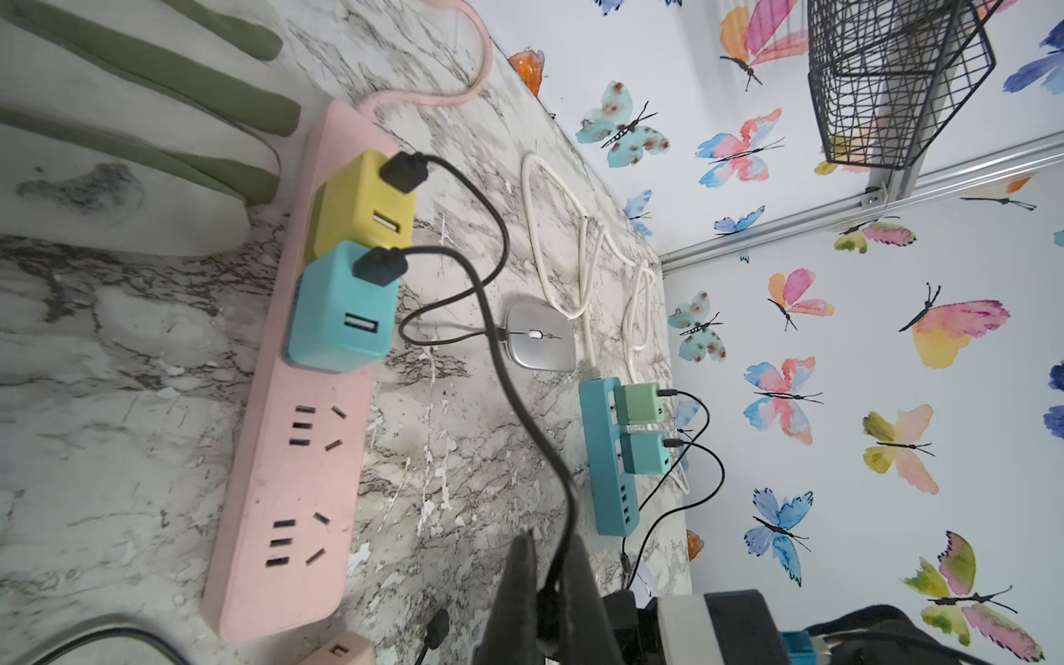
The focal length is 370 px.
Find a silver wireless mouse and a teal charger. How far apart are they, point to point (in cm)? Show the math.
Silver wireless mouse: pixel (541, 342), depth ≈ 33.8 cm
Teal charger: pixel (345, 310), depth ≈ 13.5 cm
Offset in the image plane ≈ 7.4 cm
Depth offset = 33.8 − 13.5 = 20.3 cm
Distance = √(offset in the image plane² + depth offset²) = √(7.4² + 20.3²) = 21.6 cm
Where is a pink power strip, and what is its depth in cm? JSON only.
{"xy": [282, 546], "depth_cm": 14.5}
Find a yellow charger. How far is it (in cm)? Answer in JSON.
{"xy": [363, 211], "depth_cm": 14.6}
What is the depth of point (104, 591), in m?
0.125
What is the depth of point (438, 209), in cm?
27.9
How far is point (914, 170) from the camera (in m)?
0.567
